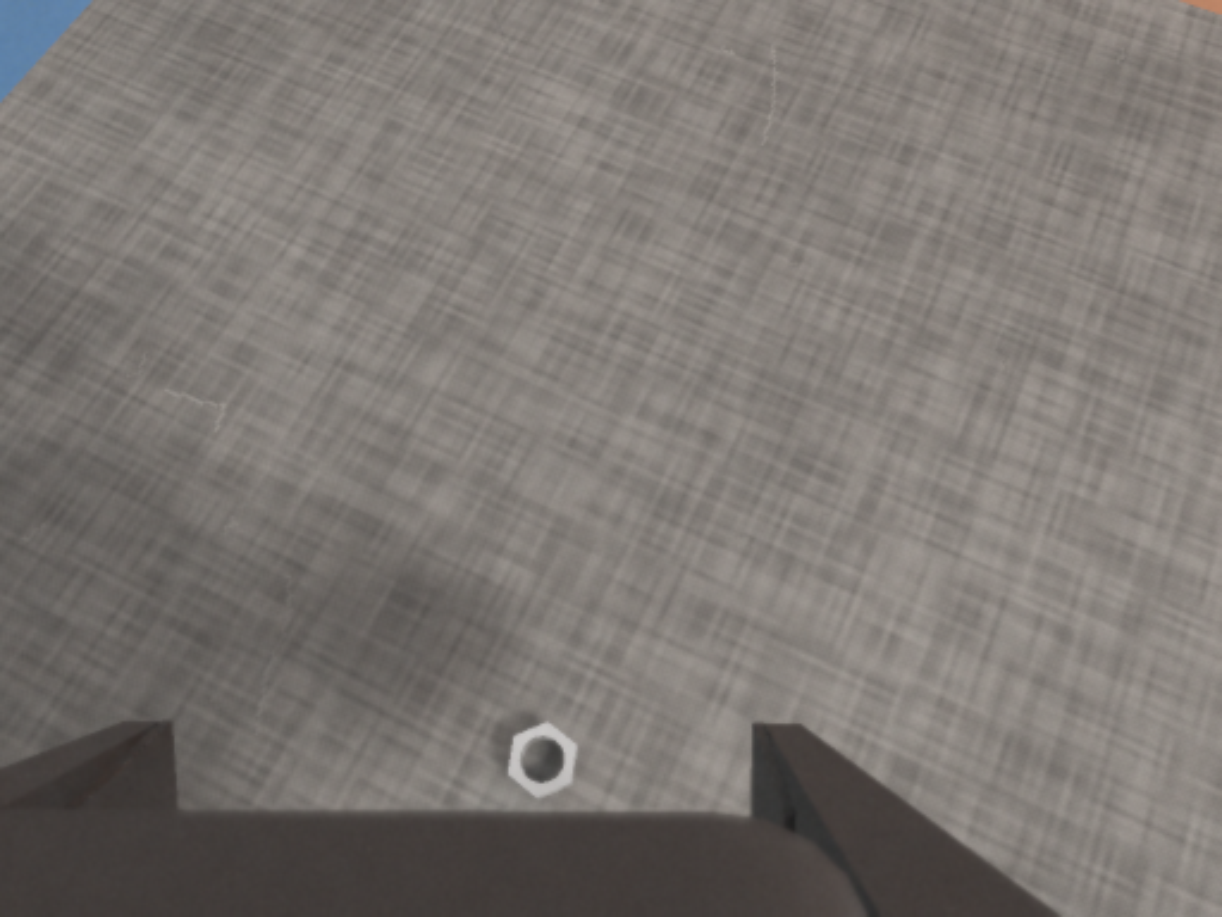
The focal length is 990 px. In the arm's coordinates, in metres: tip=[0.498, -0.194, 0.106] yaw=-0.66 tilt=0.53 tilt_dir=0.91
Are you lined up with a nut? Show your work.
Nut: at (526, 743)
Where the gripper would land: (510, 797)
Error right in the picture ≈ 0.003 m
Error up in the picture ≈ 0.007 m
Picture right, in the arm's axes = (cos(yaw), sin(yaw)) = (cos(-0.66), sin(-0.66)) = (0.790, -0.613)
Picture up, in the arm's axes = (-sin(yaw), cos(yaw)) = (0.613, 0.790)
Move = error right * picture right + error up * picture up = 0.003 * (0.790, -0.613) + 0.007 * (0.613, 0.790) = (0.007, 0.004) m
New position = tip + move = (0.498, -0.194) + (0.007, 0.004) = (0.505, -0.190) m
Distance to move = sqrt(0.007^2 + 0.004^2) = 0.008 m
Lined up (within 0.02 m)? 0.008 < 0.02, so yes
